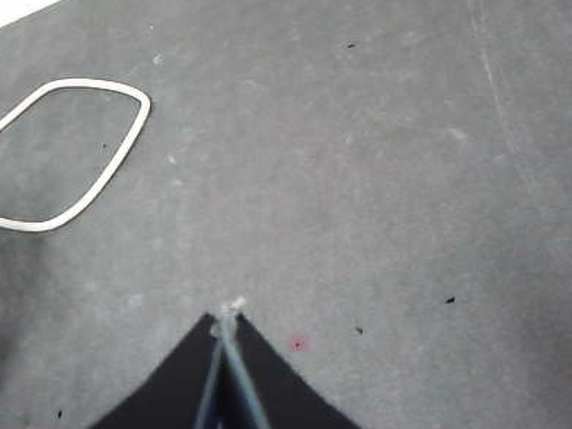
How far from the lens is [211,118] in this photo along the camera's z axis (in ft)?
1.73

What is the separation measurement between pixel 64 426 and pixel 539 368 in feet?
0.89

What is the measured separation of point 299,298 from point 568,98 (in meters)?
0.21

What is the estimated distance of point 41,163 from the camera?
1.852 ft

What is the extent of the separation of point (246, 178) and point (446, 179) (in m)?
0.14

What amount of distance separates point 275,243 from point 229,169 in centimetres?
8.4

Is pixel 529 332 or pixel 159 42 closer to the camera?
pixel 529 332

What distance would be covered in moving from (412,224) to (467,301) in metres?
0.06

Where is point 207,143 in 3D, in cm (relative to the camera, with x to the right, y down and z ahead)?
(-6.2, -5.6, 51.1)

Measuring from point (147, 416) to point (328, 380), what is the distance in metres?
0.29

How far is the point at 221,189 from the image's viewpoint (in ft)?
1.56

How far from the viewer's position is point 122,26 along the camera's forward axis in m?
0.66

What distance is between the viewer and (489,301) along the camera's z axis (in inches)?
14.32

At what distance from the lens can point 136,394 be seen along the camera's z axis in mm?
93

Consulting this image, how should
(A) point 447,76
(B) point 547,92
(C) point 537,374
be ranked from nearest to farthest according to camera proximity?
(C) point 537,374 → (B) point 547,92 → (A) point 447,76

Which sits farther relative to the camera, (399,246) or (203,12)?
(203,12)

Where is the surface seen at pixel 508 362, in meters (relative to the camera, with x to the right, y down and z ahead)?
(0.111, 0.074, 0.342)

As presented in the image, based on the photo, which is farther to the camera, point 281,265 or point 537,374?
point 281,265

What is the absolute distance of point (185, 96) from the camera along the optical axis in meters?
0.56

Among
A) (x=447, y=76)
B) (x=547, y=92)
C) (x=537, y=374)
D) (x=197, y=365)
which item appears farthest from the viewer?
(x=447, y=76)

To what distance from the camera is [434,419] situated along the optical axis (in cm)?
33.6

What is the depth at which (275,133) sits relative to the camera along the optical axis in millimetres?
493

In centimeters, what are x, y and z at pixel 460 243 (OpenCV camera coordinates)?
(10.1, 1.7, 39.0)
